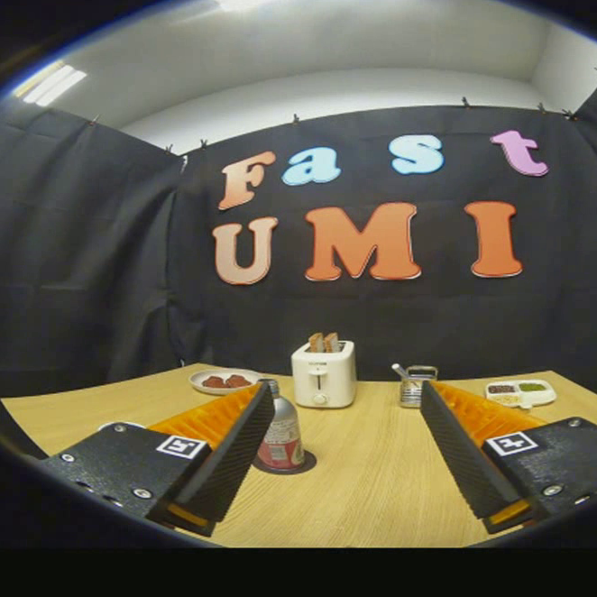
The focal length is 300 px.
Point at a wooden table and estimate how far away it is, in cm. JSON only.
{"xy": [366, 479], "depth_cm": 36.1}
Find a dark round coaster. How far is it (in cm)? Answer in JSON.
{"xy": [298, 466], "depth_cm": 39.9}
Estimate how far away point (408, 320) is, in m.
0.984
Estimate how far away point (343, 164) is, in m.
1.073
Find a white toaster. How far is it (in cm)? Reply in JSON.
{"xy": [325, 373], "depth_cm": 66.3}
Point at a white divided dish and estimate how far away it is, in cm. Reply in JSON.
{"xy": [520, 390], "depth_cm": 62.2}
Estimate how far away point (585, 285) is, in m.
0.809
